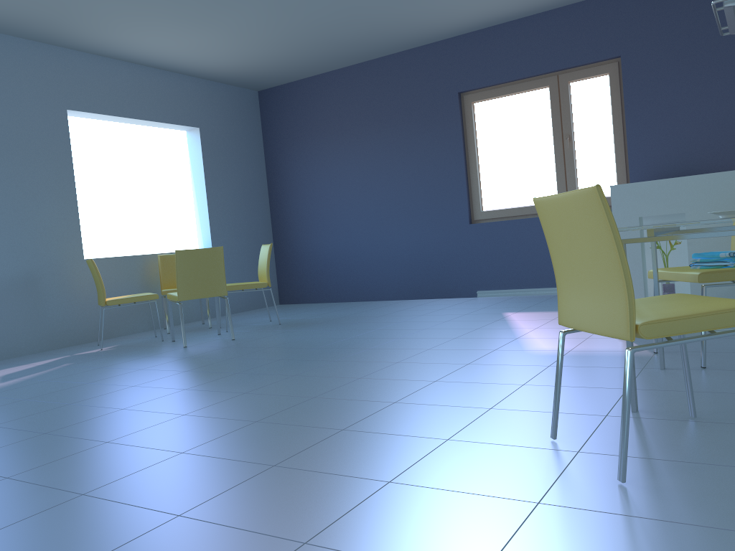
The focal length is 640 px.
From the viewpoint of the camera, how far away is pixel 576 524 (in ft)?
4.30

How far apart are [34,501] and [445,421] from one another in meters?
1.24

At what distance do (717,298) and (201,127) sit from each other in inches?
229

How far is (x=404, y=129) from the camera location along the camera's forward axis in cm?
642

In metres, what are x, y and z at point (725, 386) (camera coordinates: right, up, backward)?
(1.25, -0.39, -2.23)

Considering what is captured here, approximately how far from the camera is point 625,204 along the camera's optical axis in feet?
10.9

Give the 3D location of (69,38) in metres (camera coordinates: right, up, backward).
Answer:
(-2.42, 1.92, -5.16)

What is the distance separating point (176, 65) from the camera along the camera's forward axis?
6.14m

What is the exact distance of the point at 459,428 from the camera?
2030 millimetres

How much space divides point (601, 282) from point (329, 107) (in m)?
5.73

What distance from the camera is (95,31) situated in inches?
200

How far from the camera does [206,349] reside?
438cm

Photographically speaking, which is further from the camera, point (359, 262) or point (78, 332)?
point (359, 262)

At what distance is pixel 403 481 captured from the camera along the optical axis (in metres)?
1.63

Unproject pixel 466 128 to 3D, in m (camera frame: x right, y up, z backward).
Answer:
(0.95, 1.42, -6.11)

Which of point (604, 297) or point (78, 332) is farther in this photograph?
point (78, 332)

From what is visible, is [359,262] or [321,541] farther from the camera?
[359,262]

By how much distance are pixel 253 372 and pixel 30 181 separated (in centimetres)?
298

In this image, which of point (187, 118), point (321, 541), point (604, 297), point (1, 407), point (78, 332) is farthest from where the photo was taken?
point (187, 118)

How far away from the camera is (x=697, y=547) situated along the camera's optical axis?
1.17 meters

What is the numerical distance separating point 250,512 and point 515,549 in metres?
0.64

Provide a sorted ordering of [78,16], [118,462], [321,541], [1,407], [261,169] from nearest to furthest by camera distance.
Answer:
1. [321,541]
2. [118,462]
3. [1,407]
4. [78,16]
5. [261,169]

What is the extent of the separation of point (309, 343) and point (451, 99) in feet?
10.2
